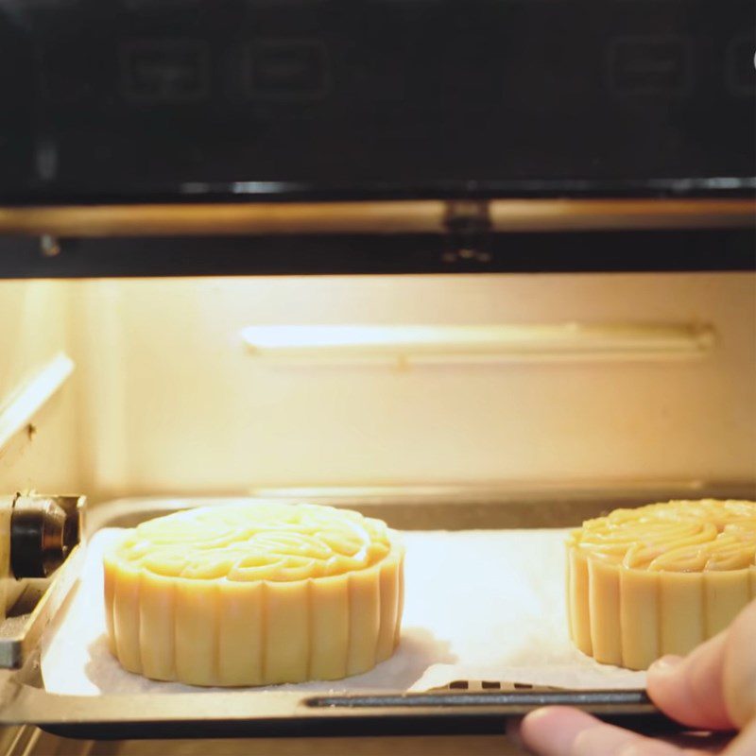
Input: Can u tell how long the mooncake located at (x=254, y=595) is
Measure in mm. Just the number.
Output: 79
Input: Give me the depth of the mooncake located at (x=254, y=595). Measure in mm. Just the number.
Output: 503
